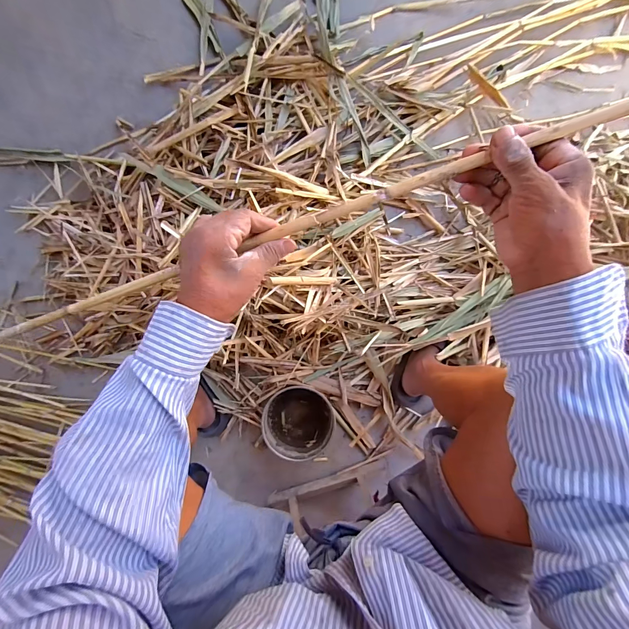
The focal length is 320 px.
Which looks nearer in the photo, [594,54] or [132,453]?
[132,453]

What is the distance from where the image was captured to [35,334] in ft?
2.51

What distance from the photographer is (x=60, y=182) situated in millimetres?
782

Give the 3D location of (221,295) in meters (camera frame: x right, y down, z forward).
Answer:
(-0.082, -0.017, 0.281)

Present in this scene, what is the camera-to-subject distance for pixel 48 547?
221 millimetres

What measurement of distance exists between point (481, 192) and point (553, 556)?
0.32 metres

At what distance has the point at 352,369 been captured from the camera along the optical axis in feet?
2.60

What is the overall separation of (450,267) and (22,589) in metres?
0.85

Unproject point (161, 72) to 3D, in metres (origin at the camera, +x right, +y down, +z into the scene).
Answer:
(-0.380, -0.604, 0.794)

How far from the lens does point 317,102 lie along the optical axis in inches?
29.86

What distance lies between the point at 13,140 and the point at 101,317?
1.786 feet

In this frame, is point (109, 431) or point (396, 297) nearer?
point (109, 431)

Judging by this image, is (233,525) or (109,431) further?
(233,525)

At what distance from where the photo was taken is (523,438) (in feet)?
0.98

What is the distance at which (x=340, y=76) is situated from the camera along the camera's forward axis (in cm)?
71.2

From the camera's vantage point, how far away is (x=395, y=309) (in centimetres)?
75.5

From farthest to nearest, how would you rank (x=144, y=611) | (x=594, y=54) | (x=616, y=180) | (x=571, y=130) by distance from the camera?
(x=594, y=54), (x=616, y=180), (x=571, y=130), (x=144, y=611)

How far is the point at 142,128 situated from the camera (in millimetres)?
797

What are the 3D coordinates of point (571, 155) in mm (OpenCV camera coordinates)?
(206, -128, 256)

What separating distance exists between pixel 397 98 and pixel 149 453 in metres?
0.91

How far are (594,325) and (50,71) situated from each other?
1.23 metres

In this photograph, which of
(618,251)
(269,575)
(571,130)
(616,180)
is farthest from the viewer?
(616,180)

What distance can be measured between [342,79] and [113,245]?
2.035 ft
